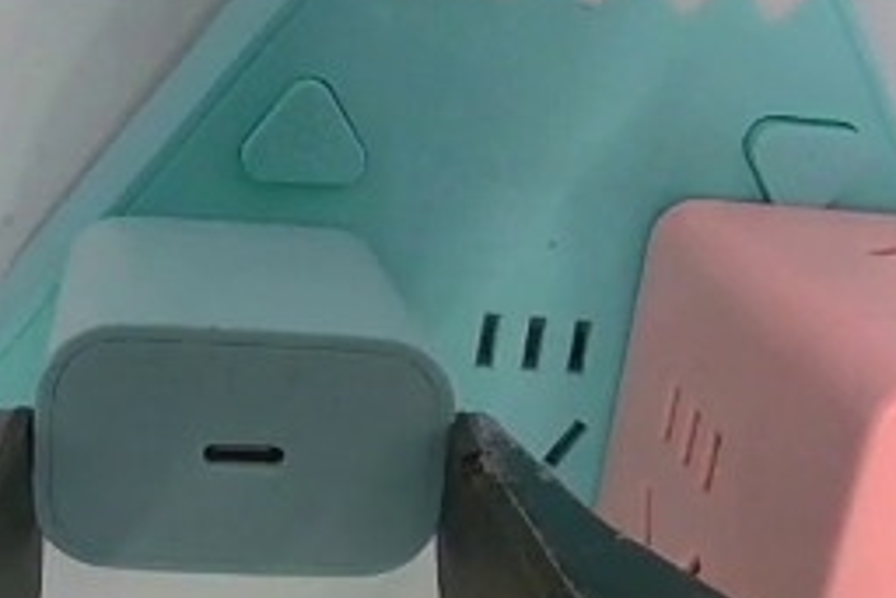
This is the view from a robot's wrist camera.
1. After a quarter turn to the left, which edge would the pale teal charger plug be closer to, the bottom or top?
bottom
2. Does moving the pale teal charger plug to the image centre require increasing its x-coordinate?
yes
